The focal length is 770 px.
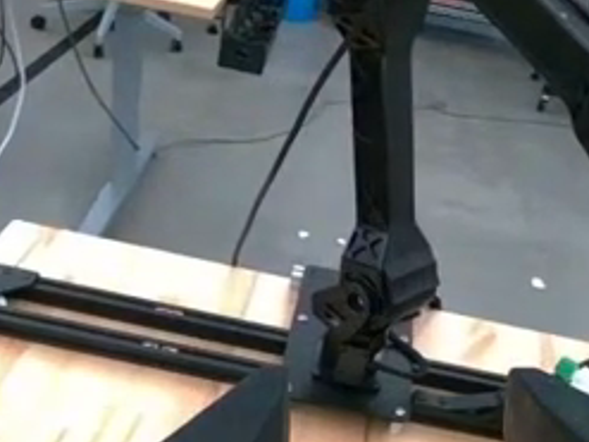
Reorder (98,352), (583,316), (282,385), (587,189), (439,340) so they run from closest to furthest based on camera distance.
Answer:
(282,385) < (98,352) < (439,340) < (583,316) < (587,189)

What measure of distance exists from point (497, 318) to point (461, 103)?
1.682 meters

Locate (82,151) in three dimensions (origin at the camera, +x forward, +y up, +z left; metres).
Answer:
(2.743, 0.235, 0.732)

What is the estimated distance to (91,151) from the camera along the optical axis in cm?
275.2

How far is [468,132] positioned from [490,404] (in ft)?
9.533

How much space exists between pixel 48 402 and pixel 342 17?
0.405 metres

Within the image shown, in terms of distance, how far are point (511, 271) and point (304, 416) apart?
2011mm

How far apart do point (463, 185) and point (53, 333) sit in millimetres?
2505

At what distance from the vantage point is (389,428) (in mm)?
705

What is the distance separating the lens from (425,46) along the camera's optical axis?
14.498ft

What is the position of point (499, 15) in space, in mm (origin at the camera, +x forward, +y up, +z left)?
(508, 134, -135)

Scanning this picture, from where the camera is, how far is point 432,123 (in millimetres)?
3519

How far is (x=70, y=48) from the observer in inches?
135.25

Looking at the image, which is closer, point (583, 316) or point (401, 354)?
point (401, 354)

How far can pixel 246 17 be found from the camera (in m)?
2.170

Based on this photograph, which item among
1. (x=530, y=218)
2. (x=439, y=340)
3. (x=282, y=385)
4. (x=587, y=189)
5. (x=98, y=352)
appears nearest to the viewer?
(x=282, y=385)

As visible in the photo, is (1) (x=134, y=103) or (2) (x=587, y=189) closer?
(1) (x=134, y=103)

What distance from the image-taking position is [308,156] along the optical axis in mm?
3004

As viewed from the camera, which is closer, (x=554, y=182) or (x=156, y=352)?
(x=156, y=352)

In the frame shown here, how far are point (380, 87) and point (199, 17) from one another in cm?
137.8

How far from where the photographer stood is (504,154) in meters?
3.358

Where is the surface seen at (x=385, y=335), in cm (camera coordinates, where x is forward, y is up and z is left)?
(69.1, -10.4, -8.3)

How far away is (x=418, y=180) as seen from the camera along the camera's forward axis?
3007 millimetres
